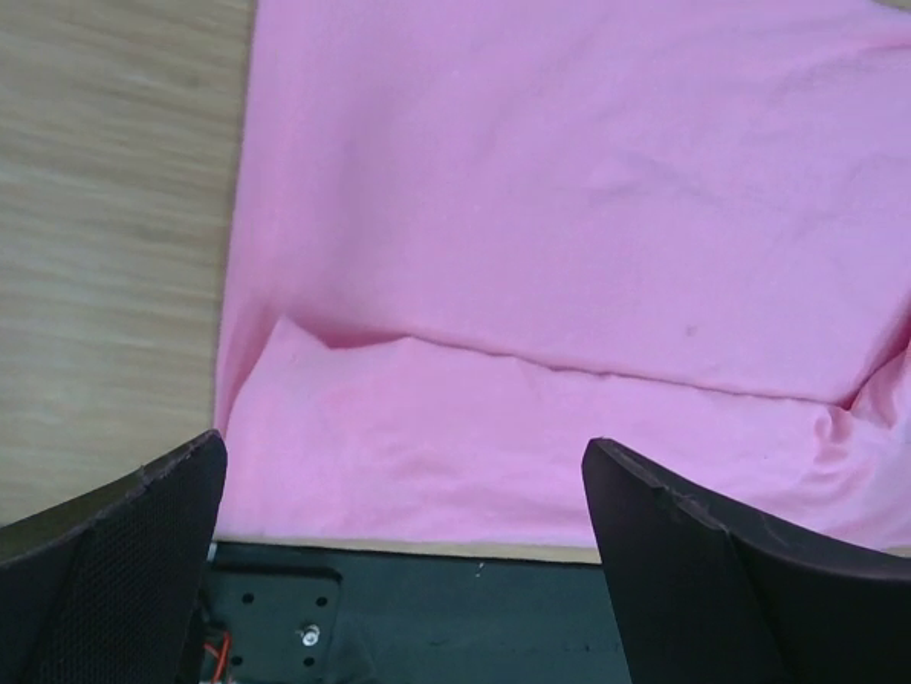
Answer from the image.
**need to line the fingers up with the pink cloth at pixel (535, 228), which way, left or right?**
right

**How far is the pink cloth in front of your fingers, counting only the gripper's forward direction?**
17.6 cm

